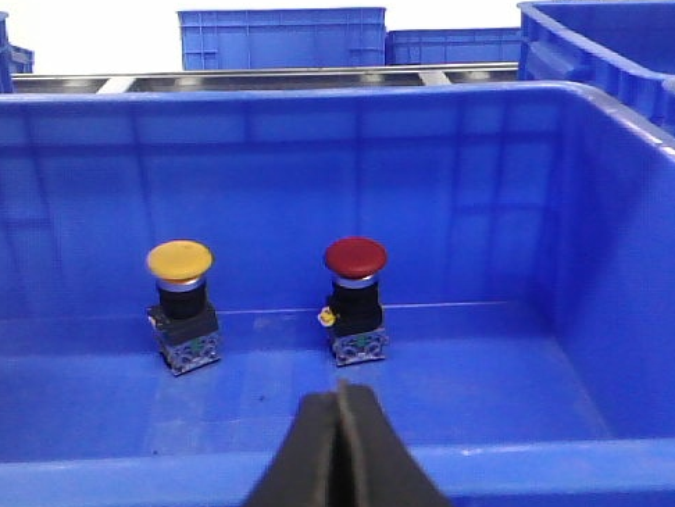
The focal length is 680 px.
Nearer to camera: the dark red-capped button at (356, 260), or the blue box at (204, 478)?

The blue box.

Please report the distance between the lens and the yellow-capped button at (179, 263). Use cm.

38.0 cm.

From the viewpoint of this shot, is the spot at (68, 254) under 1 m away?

Yes.

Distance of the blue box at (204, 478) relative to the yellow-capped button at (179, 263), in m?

0.247 m.

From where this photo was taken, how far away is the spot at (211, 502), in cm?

14.0 cm.

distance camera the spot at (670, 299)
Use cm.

30.3 cm.

